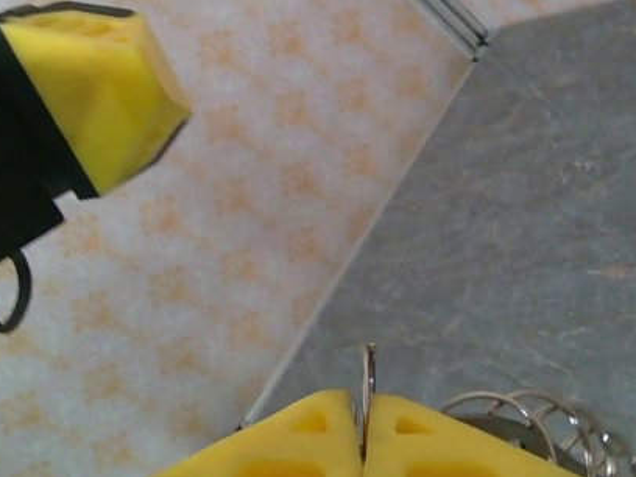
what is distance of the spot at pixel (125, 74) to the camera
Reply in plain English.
Somewhere near 16.0 cm.
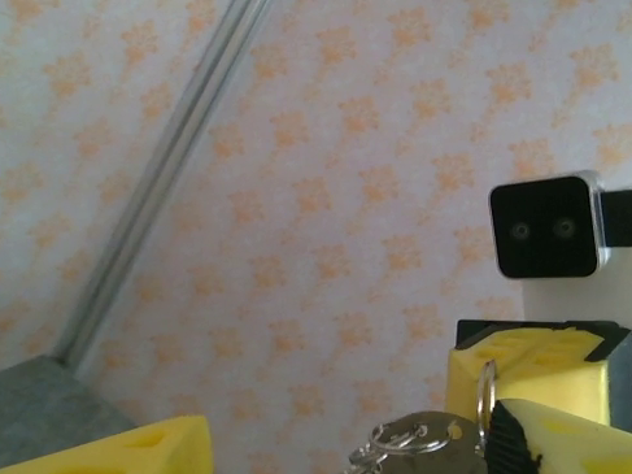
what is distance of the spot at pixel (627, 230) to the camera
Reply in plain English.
Somewhere near 19.3 cm.
